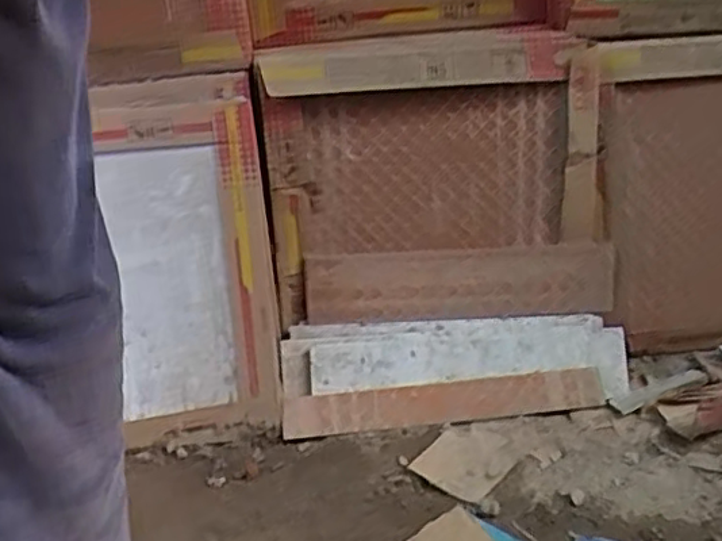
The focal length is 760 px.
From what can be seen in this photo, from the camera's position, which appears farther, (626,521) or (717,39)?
(717,39)

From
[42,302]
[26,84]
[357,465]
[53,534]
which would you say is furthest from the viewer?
[357,465]

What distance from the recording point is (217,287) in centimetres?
118.7

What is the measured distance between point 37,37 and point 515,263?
111.7cm

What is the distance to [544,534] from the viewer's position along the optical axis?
101.6 cm

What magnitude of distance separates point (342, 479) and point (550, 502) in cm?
30.2

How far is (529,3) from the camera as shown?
4.739ft

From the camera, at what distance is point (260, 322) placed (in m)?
1.217

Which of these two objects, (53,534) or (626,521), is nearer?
(53,534)

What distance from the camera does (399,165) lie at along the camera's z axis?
50.79 inches

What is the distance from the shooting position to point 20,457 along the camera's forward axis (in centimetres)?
37.7

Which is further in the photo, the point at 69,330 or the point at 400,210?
the point at 400,210

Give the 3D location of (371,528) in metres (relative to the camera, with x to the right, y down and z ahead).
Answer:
(0.014, 0.358, 1.063)

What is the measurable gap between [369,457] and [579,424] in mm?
336

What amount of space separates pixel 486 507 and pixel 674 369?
19.92 inches

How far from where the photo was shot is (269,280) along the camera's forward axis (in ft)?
4.025

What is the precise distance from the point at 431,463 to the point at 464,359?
0.207 meters

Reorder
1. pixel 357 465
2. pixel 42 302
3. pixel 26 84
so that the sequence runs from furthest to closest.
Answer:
1. pixel 357 465
2. pixel 42 302
3. pixel 26 84

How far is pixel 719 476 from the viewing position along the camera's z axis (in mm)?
1107

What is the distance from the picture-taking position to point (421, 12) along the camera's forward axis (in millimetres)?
1385

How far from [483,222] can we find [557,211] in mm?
137

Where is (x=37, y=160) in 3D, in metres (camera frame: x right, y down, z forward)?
(-0.138, -0.047, 0.325)

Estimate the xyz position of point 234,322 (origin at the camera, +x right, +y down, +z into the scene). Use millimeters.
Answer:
(-198, 82, 1197)
